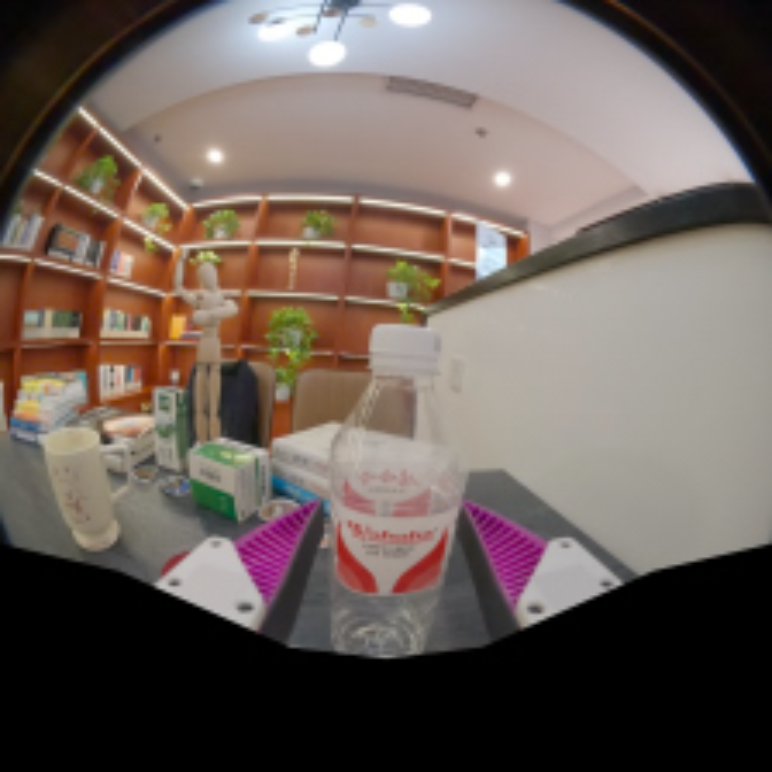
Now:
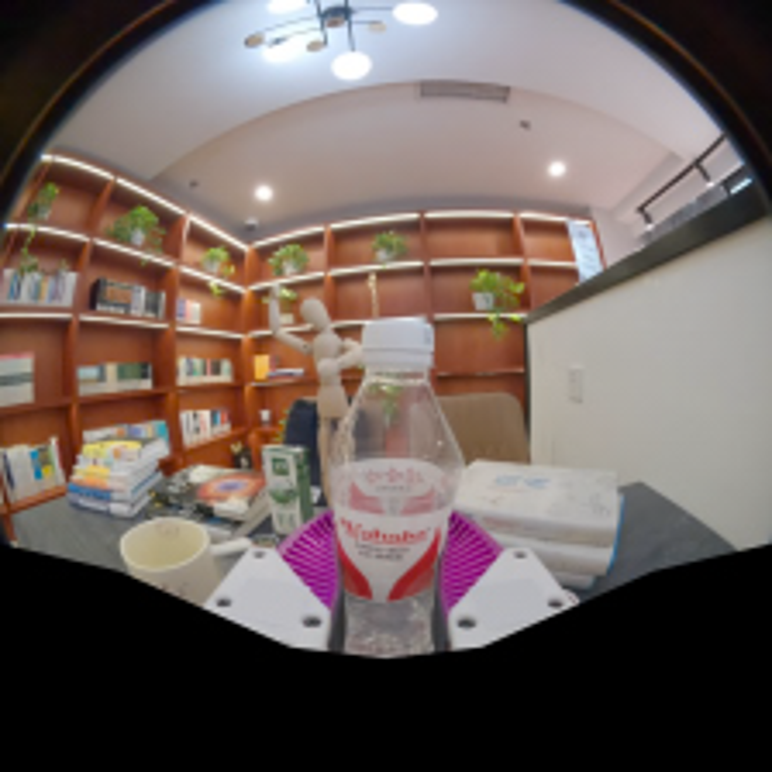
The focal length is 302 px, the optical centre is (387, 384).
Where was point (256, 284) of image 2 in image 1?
[187, 244]
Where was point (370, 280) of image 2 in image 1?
[292, 255]
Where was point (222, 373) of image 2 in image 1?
[141, 330]
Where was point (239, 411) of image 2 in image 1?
[151, 370]
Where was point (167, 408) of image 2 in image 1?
[88, 359]
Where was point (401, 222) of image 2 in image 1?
[335, 203]
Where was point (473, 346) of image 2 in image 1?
hidden
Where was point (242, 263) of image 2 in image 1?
[179, 222]
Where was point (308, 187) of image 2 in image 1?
[256, 157]
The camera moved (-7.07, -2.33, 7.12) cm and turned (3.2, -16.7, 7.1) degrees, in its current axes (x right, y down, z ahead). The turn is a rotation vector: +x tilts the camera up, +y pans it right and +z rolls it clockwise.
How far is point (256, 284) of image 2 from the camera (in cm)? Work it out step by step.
Same point in image 1: (187, 244)
Lens distortion: too large to triangulate
Estimated depth: about 235.3 cm
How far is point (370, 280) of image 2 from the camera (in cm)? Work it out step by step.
Same point in image 1: (292, 255)
Lens distortion: too large to triangulate
Estimated depth: about 225.8 cm
